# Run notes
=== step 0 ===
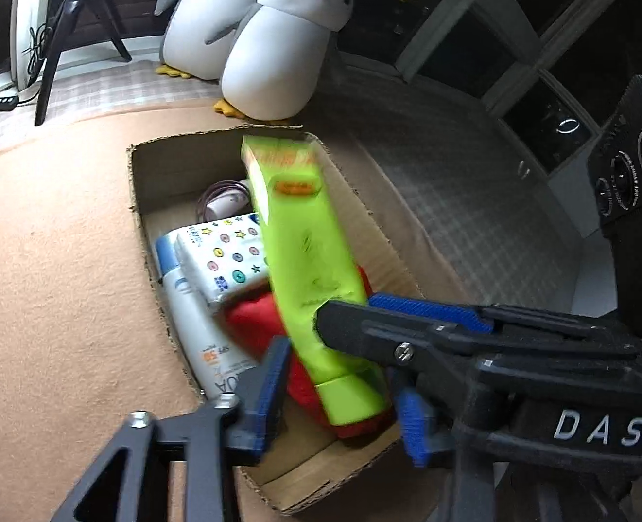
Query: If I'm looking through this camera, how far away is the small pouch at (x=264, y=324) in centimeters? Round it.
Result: 16
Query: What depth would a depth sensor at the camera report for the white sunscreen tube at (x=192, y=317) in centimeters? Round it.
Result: 17
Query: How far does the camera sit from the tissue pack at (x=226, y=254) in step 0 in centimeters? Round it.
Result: 17
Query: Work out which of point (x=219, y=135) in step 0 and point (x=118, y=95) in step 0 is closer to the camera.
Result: point (x=219, y=135) in step 0
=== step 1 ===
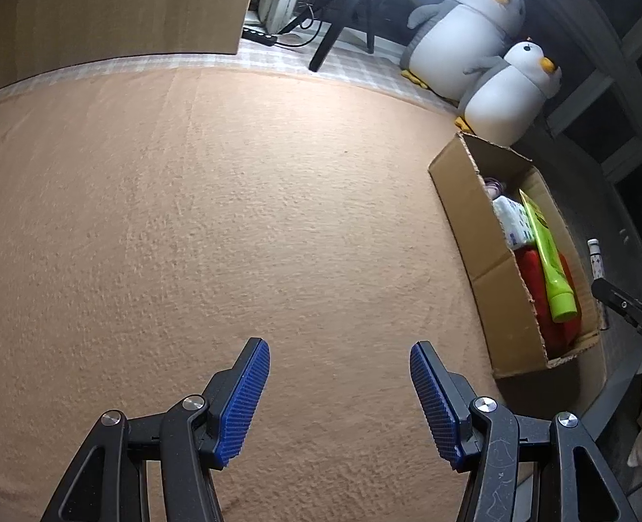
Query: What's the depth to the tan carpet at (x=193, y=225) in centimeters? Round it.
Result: 21
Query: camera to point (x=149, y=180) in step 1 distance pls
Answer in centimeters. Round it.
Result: 22
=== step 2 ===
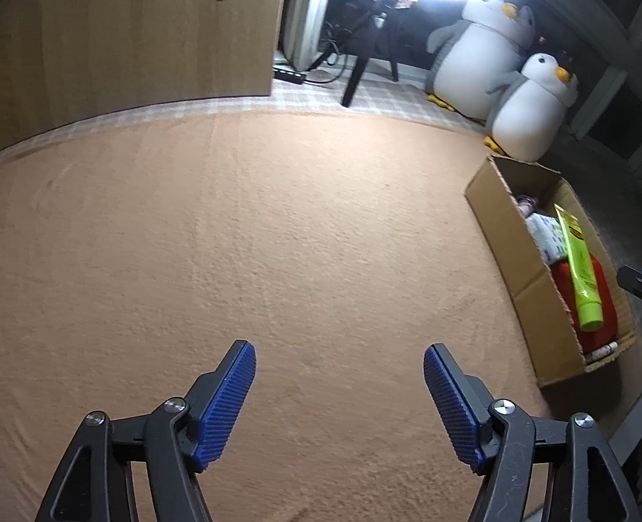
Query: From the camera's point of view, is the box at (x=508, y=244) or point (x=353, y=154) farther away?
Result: point (x=353, y=154)
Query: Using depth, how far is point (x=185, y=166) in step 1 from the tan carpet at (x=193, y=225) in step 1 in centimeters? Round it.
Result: 6
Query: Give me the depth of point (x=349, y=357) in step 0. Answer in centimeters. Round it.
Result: 12
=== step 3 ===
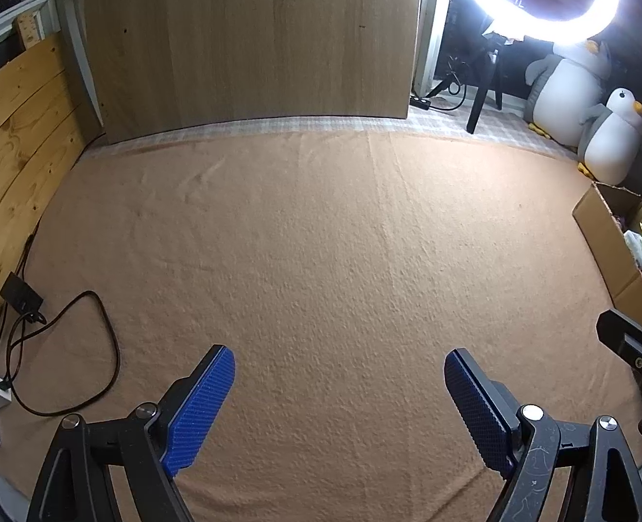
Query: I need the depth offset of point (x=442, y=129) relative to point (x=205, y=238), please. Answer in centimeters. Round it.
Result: 13
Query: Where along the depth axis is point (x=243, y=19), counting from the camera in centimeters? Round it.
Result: 32
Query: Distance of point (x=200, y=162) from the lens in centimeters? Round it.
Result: 38
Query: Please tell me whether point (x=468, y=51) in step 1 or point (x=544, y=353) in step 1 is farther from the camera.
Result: point (x=468, y=51) in step 1
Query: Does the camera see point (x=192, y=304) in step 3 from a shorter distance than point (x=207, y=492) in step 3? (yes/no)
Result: no
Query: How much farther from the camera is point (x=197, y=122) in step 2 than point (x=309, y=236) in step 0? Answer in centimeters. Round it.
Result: 21
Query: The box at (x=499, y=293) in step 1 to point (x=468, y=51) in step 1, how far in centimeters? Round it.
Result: 41
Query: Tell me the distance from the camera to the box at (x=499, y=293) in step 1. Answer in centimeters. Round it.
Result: 23
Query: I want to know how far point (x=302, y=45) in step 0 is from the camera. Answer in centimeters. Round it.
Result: 26
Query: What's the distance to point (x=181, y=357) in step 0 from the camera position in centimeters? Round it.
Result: 14
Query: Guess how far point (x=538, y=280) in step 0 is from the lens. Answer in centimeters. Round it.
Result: 49
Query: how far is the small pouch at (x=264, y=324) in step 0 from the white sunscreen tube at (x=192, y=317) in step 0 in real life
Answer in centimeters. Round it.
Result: 5
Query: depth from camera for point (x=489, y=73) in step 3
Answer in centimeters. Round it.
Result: 38
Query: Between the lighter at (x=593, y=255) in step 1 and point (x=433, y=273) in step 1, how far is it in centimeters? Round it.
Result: 16
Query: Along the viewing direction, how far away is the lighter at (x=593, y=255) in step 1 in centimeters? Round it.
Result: 18
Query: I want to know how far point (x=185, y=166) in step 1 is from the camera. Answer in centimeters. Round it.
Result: 23
